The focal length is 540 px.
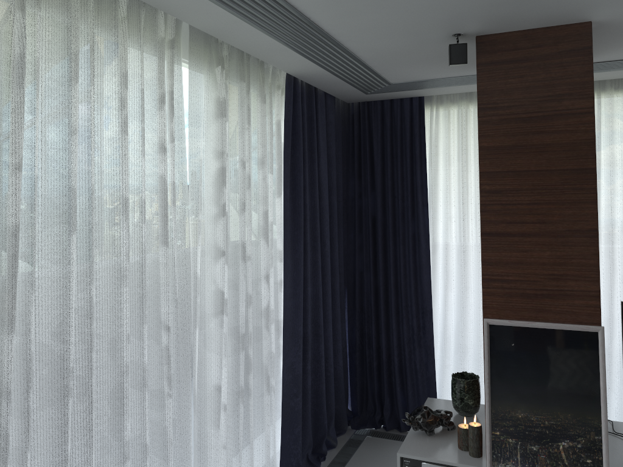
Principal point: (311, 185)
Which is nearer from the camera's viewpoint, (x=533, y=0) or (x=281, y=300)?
(x=533, y=0)

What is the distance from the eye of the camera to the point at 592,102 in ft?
7.81

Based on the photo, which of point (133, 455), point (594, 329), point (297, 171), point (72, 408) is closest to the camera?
point (72, 408)

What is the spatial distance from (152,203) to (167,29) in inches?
29.1

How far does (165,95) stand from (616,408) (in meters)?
3.58

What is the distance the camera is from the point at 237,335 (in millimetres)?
2734

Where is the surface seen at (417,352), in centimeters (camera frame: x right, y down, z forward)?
(80, 126, 406)

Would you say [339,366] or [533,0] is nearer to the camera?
[533,0]

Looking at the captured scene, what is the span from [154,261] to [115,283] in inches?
9.4

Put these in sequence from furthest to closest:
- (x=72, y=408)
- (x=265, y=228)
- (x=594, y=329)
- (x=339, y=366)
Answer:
(x=339, y=366) → (x=265, y=228) → (x=594, y=329) → (x=72, y=408)

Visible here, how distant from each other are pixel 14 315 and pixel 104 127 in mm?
738

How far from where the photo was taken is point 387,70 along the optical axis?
323 cm

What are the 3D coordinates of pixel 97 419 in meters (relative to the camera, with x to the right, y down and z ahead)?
(-0.77, 0.84, 1.93)

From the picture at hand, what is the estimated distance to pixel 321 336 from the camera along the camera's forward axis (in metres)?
3.65

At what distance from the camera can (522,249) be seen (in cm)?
248

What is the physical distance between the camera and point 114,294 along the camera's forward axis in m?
1.96

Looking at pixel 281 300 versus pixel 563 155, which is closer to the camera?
pixel 563 155

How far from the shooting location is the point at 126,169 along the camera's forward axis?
1.99 metres

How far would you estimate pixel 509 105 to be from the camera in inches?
99.0

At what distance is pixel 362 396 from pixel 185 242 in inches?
100

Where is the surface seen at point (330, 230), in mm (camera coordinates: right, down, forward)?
(137, 330, 3978)

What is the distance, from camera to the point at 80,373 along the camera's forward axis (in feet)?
6.02

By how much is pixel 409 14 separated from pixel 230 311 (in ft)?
5.45
